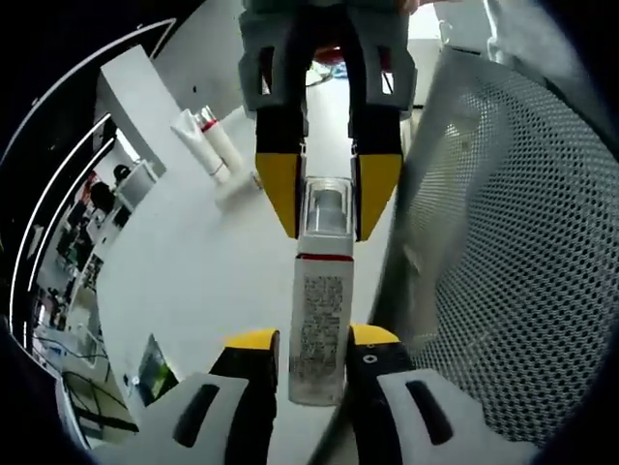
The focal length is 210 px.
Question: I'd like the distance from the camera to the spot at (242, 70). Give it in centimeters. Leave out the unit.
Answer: 7.1

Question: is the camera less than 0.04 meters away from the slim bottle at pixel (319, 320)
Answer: no

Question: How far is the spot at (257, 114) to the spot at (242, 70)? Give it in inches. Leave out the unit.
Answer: 1.1

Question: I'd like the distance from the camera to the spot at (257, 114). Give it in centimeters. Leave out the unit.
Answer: 8.0

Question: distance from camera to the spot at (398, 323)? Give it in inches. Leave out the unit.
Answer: 5.8

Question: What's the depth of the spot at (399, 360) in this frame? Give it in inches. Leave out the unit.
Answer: 2.5

